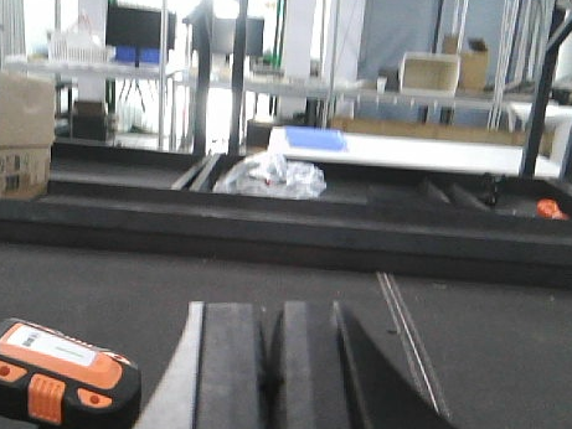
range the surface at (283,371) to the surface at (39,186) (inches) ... 48.1
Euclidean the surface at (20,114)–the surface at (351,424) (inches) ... 45.0
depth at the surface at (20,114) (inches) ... 43.2
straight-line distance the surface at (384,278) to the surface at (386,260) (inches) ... 1.3
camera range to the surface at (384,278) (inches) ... 39.5
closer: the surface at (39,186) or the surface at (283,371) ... surface at (283,371)
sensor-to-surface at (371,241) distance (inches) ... 39.8
